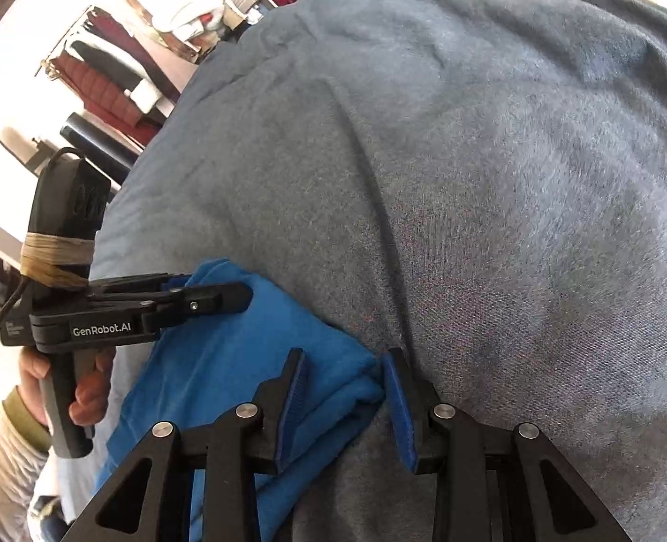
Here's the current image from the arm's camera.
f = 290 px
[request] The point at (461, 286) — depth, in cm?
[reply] 8.3 cm, roughly.
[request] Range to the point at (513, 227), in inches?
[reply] About 2.9 in.
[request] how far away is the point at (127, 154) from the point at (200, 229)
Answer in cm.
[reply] Just about 139.0 cm.
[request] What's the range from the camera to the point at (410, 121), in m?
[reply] That's 0.120 m.
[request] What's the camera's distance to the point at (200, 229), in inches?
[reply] The camera is 8.4 in from the point at (200, 229).
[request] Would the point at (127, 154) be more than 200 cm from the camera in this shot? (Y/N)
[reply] N
